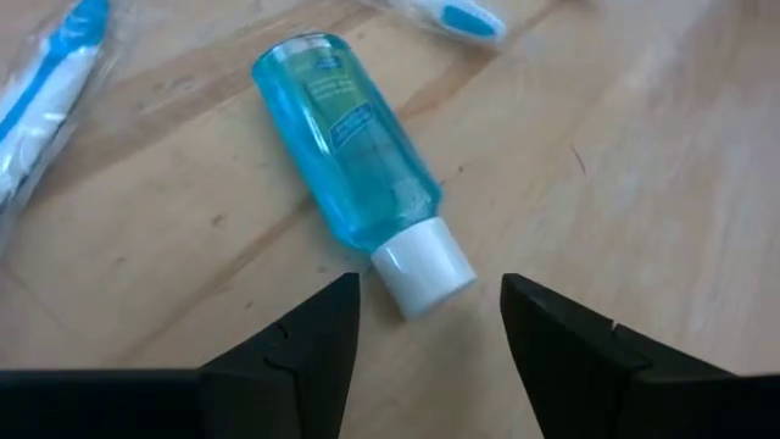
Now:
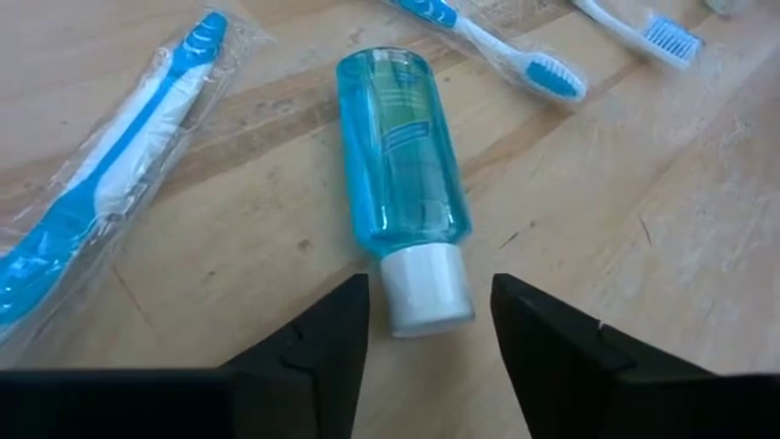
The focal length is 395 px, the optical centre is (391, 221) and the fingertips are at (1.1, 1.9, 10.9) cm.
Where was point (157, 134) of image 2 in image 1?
[37, 125]
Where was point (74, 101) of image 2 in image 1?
out of view
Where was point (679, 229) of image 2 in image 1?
[613, 156]
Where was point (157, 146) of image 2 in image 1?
[39, 138]
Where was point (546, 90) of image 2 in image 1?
[465, 33]
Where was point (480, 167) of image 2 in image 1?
[403, 119]
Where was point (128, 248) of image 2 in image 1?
[20, 247]
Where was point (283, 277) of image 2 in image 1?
[198, 255]
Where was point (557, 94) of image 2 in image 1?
[476, 35]
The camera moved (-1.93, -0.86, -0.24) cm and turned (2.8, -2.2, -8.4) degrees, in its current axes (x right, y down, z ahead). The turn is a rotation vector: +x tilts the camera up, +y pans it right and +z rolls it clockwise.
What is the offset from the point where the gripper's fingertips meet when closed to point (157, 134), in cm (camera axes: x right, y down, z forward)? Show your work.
Match in image 1: (37, 125)
Lens distortion: small
With the camera's turn undone = (37, 125) rotated by (-2.8, 2.2, 8.4) degrees = (83, 101)
Shift in x = 83 − 157 = -74 px
Pixels from centre = 83 − 391 = -308 px
Depth = (focal length × move right − pixels from centre × move ahead) / shift = (395 × (-1.93) − (-308) × (-0.24)) / (-74) = (-762.35 − 73.92) / (-74) = -836.27 / (-74) = 11.3 cm
Right of the camera = (x − centre x) × depth / focal length = (157 − 391) × 11.3 / 395 = -6.7 cm
Down from the camera = (y − centre y) × depth / focal length = (134 − 221) × 11.3 / 395 = -2.5 cm
From the fingertips = (right, down, depth) − fingertips = (-6.7, -2.5, 11.3) − (1.1, 1.9, 10.9) = (-7.8, -4.4, 0.4) cm
Between the fingers? no
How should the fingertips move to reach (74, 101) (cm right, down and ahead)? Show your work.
Match in image 1: out of view, so can't triangulate
Estimated depth ≈ 11.5 cm
Right of the camera ≈ -9.4 cm
Down from the camera ≈ -3.5 cm
From the fingertips = (right, down, depth) − fingertips = (-9.4, -3.5, 11.5) − (1.1, 1.9, 10.9) = (-10.5, -5.4, 0.6) cm
Between the fingers? no
